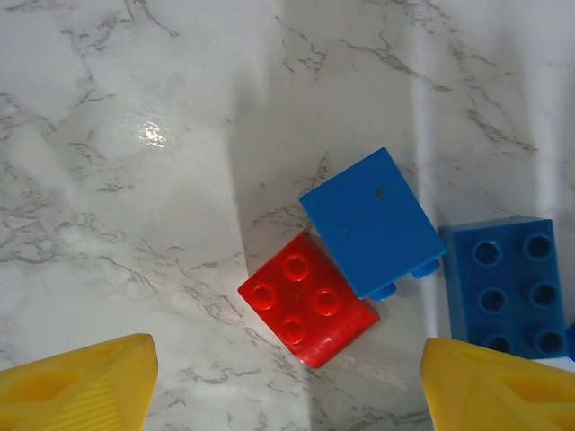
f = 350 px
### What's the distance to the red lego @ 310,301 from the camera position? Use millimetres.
Approximately 126 millimetres.

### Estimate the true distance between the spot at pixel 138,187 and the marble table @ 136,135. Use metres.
Approximately 0.022 metres.

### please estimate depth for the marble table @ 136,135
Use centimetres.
It's 15.2 centimetres away.

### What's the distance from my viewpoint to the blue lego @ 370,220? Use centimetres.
11.0 centimetres.

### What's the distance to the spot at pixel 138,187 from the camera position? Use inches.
Looks like 6.0 inches.

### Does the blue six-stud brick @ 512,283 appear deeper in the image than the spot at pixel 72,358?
Yes

